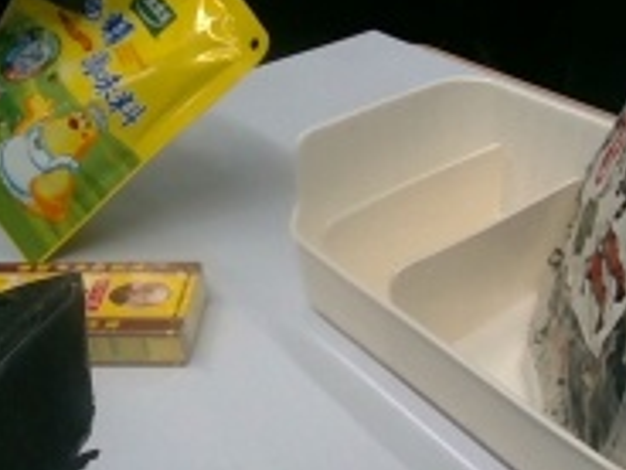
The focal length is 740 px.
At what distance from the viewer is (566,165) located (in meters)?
0.388

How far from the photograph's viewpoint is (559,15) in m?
1.551

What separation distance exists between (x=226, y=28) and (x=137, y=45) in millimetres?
55

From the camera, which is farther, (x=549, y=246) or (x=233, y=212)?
(x=233, y=212)

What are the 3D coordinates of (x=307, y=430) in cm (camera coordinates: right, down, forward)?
(-0.2, 8.9, 33.1)

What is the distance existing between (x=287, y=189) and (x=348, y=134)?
130 mm

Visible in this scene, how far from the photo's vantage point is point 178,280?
15.47 inches

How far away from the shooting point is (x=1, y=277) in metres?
0.408

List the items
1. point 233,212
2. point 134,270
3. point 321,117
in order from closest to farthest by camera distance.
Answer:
point 134,270
point 233,212
point 321,117

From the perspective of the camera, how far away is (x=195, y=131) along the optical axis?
0.597 m

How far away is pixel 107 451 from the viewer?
328mm

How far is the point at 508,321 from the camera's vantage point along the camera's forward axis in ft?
1.252

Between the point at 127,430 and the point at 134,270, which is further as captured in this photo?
the point at 134,270

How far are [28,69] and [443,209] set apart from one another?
0.269 metres

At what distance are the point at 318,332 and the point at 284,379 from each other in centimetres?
3.8

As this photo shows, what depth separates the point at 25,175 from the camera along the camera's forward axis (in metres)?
0.453

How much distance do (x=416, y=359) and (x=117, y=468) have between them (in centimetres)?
14.0

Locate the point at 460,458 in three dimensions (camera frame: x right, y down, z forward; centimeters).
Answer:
(6.4, 9.6, 31.3)

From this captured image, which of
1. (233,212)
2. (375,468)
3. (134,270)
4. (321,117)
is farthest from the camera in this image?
(321,117)

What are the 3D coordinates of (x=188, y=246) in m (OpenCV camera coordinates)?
(-0.077, 0.008, 0.462)

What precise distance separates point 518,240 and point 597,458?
0.456 ft

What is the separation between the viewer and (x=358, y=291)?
33.6 cm
